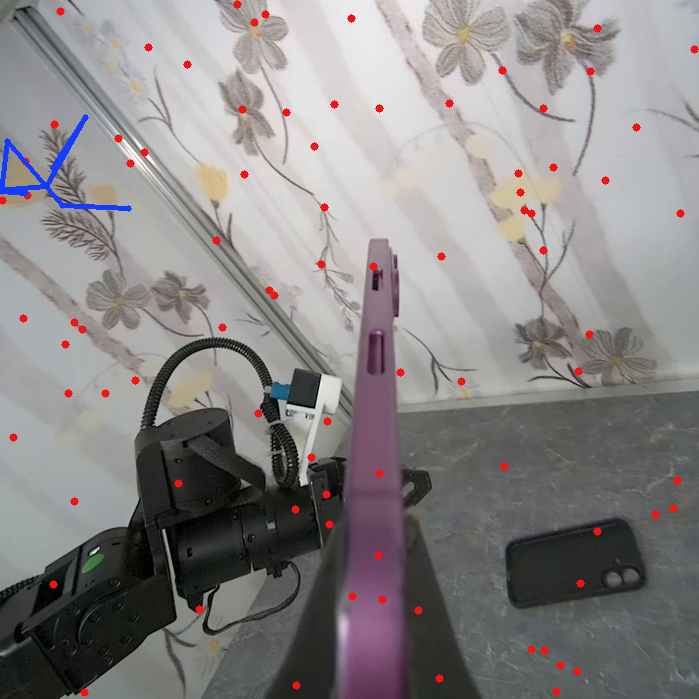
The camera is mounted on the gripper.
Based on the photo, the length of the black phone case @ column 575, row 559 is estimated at 6 in.
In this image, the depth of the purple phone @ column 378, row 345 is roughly 4 in.
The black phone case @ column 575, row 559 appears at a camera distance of 20 in.
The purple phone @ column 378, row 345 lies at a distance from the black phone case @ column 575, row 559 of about 21 in.
